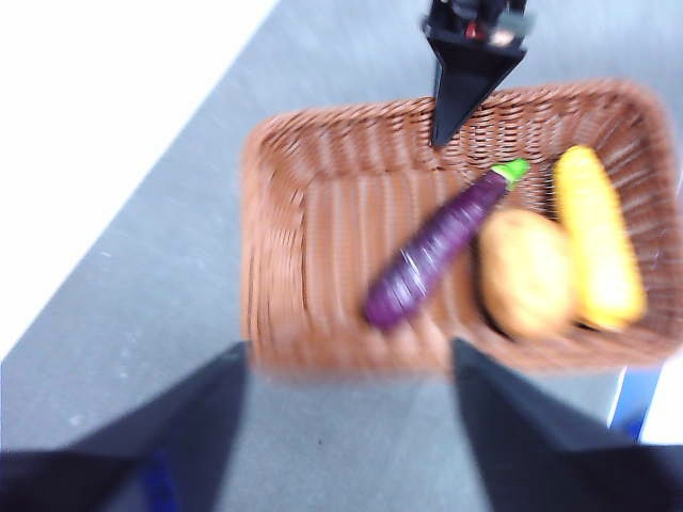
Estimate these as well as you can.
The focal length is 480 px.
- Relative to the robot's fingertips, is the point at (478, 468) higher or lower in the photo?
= Lower.
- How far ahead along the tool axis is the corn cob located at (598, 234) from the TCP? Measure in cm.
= 22.3
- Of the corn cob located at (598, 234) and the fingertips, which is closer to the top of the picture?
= The corn cob located at (598, 234).
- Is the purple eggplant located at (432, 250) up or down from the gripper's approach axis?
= down
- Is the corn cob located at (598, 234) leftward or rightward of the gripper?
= right
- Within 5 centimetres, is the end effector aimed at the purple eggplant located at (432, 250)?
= No.
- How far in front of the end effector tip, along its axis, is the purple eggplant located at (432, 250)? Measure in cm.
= 23.6
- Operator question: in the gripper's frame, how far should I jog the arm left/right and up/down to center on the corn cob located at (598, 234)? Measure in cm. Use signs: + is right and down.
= 18.1, 3.7
